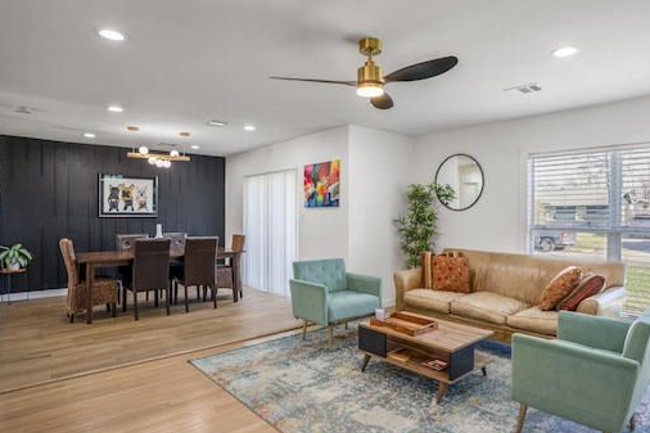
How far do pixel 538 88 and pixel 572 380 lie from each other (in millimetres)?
2714

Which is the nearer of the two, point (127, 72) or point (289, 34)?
point (289, 34)

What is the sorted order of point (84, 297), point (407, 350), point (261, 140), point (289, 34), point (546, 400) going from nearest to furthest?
point (546, 400), point (289, 34), point (407, 350), point (84, 297), point (261, 140)

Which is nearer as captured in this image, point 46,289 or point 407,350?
point 407,350

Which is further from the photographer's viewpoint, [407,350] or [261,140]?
[261,140]

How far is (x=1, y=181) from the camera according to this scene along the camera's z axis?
652 centimetres

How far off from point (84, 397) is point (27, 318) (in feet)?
10.0

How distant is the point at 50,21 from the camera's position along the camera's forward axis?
8.85ft

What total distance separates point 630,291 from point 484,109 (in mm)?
2485

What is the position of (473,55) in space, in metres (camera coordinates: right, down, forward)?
(1.14, -1.22, 2.98)

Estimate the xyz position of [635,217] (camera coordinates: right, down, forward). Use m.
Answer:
(3.22, 0.01, 3.86)

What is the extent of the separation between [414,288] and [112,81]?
12.4 ft

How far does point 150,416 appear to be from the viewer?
2739mm

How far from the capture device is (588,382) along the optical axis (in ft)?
6.58

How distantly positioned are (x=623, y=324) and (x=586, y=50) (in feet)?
6.47

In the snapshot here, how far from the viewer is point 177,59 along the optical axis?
3292 millimetres

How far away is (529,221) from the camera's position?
4675 mm

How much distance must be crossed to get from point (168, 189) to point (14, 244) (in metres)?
2.49

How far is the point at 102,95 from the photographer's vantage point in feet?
14.2

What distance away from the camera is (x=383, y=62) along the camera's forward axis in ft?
10.4

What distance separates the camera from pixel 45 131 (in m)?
6.27

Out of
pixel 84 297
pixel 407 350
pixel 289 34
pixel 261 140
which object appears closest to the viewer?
pixel 289 34

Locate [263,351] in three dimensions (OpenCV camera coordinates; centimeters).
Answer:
(-60, 135, 396)
